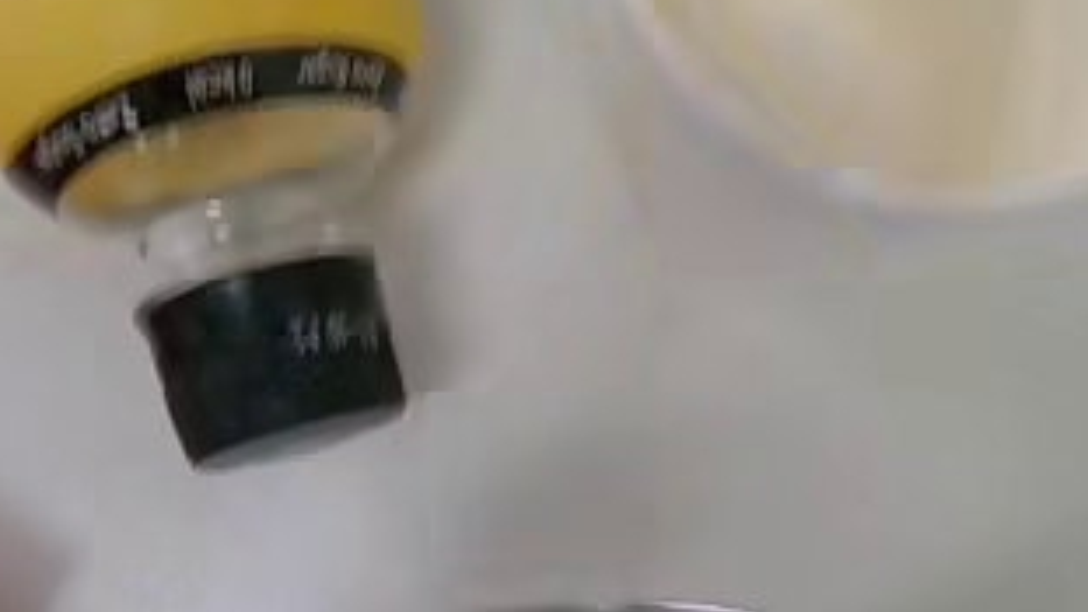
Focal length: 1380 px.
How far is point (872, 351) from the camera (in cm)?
23.0
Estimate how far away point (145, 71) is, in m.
0.165
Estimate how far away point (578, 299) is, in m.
0.227
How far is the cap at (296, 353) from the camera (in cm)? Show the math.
True size ≈ 3.0 cm
Endpoints: (165, 389), (385, 329)
Size in pixels = √((385 − 165)² + (389 − 329)²) = 228 px
Depth = focal length × true size / size in pixels = 1380 × 3.0 / 228 = 18.2 cm
